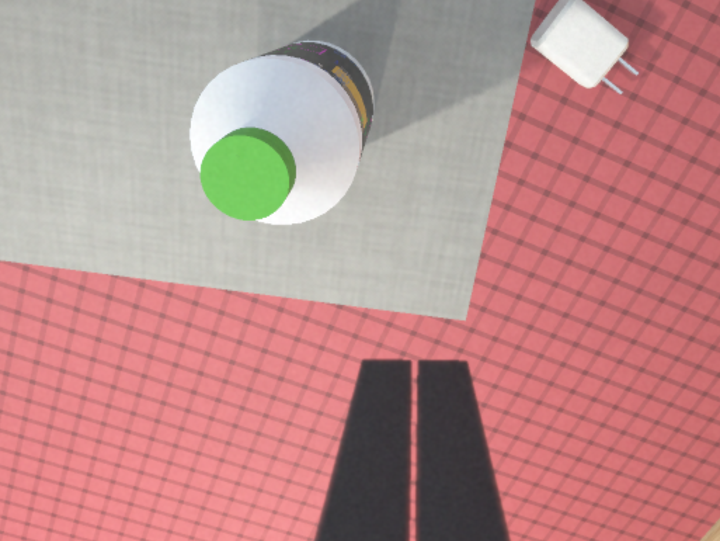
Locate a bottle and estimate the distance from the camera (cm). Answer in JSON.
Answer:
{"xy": [282, 132], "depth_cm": 20.5}

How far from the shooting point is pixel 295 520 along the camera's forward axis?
1.587 ft

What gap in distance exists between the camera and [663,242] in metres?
0.350

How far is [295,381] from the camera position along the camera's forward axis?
0.421m

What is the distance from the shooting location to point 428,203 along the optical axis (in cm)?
35.2

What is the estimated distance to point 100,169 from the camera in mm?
361

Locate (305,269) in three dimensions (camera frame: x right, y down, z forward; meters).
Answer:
(-0.035, -0.002, 0.380)

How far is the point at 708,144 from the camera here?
320 millimetres

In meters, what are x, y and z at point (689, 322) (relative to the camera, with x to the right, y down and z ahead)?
(0.230, 0.036, 0.374)

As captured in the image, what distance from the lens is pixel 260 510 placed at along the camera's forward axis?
481 millimetres

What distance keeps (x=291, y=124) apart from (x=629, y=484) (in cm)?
40.4

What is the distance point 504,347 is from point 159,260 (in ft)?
0.793

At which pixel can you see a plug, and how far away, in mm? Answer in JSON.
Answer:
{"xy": [580, 42], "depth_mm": 278}

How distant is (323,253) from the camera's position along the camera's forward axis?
0.373 meters
